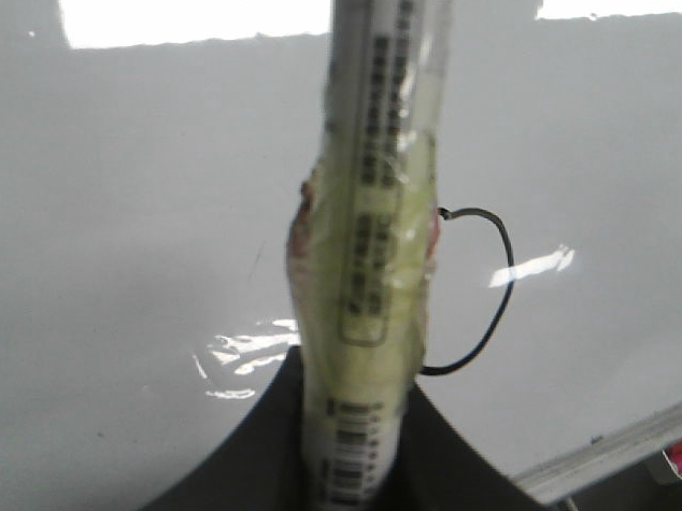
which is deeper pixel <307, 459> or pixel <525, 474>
Pixel <525, 474>

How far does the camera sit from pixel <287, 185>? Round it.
22 centimetres

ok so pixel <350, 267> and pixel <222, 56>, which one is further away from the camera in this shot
Pixel <222, 56>

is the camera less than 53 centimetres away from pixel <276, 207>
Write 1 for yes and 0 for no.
1

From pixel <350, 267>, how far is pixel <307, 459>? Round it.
3 centimetres

